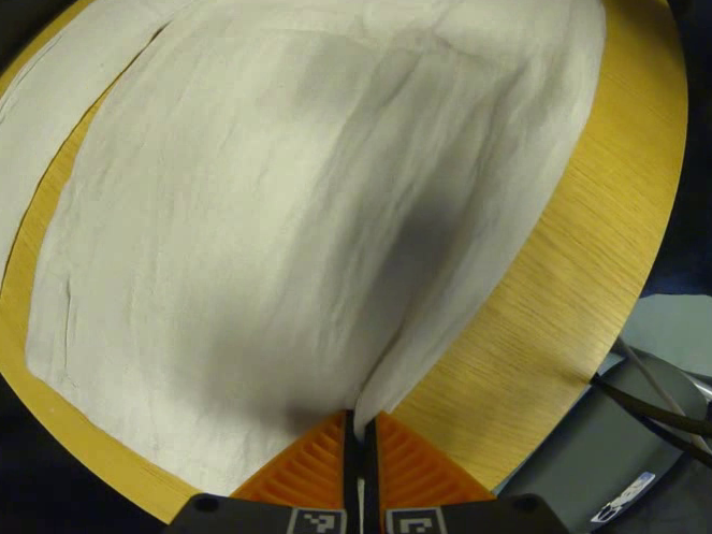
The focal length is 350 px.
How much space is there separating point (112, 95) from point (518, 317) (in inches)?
9.42

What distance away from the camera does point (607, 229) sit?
0.115 m

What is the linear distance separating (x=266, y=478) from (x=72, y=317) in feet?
0.449

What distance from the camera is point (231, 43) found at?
12.7 cm

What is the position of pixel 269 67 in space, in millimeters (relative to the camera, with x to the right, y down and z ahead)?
(-39, -101, 125)

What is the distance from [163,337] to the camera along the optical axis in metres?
0.128

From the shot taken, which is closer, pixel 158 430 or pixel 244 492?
pixel 244 492

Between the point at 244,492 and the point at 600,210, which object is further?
the point at 600,210

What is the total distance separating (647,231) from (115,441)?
0.994 ft

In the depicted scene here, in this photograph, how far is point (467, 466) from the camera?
12.2 cm

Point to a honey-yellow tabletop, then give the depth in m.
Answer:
(589, 249), 0.116 m

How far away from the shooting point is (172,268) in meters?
0.127

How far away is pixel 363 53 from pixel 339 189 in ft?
0.242

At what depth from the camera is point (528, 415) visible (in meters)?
0.119

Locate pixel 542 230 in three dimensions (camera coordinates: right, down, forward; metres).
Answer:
(0.072, -0.016, 0.118)

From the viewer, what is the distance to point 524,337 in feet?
0.392

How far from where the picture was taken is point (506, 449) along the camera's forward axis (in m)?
0.120
